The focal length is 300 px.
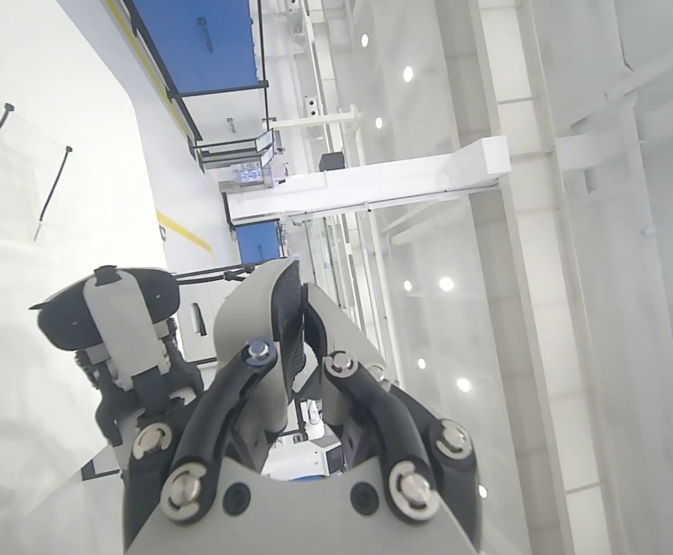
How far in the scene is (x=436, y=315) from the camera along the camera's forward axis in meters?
4.396

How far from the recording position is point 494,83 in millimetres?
3361

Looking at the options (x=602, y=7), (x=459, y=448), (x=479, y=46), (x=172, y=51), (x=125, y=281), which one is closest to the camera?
(x=459, y=448)

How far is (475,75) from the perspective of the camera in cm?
362.9

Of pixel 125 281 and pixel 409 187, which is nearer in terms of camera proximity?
pixel 125 281

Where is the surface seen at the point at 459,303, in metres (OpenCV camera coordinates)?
(1.543, 0.326, 4.127)

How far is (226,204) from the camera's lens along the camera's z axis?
119.15 inches

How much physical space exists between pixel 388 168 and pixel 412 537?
360.7 centimetres

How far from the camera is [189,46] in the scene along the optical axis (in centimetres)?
166.4

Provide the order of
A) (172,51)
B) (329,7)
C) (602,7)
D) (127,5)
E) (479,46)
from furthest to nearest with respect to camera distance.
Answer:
(329,7)
(479,46)
(602,7)
(172,51)
(127,5)

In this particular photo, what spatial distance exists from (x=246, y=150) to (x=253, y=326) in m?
2.727

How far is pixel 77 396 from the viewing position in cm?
26.9

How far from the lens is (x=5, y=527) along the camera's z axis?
185 millimetres

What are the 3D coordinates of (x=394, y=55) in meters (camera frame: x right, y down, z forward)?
(0.738, -2.986, 4.092)

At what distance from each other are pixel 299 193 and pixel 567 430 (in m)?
3.919

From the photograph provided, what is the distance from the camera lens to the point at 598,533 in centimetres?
375.8

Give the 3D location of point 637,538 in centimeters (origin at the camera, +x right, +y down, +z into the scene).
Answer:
(302.5, 266.3, 353.8)

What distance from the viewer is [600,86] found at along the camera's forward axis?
9.962ft

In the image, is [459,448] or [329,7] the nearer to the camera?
[459,448]

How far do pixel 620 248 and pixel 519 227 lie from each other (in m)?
0.826

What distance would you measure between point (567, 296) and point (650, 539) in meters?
2.452

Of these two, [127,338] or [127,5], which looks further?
[127,5]

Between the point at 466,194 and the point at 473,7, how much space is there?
6.337ft
